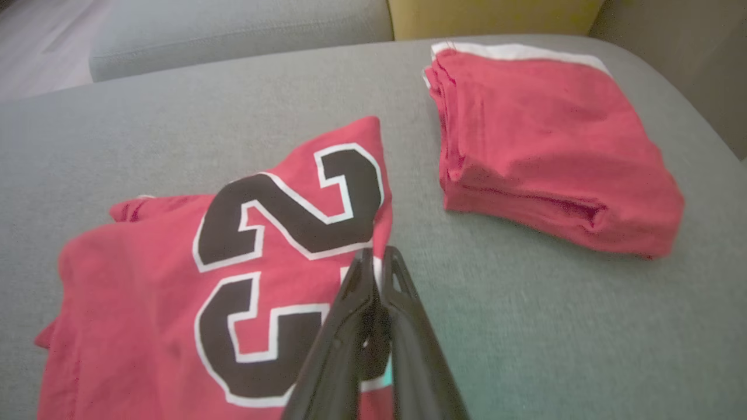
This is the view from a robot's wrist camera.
[request] camera to the garment at [551, 165] distance pls
[reply] approx. 16.6cm
[request] Edge to edge, how wide is the garment at [551, 165]?
[reply] approx. 14.3cm
